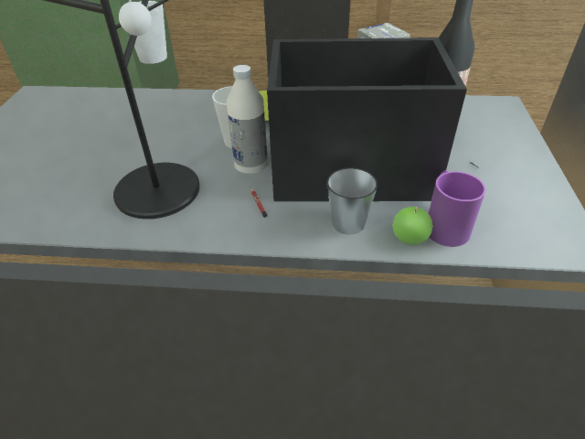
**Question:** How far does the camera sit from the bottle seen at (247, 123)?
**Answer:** ~83 centimetres.

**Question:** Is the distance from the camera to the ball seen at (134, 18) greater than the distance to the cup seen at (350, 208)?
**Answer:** No.

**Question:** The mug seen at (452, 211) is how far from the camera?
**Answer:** ~70 centimetres.

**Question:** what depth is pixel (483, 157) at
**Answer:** ~93 centimetres.

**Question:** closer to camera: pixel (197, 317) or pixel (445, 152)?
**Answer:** Pixel (197, 317).

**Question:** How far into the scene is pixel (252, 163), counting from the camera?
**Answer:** ~89 centimetres.

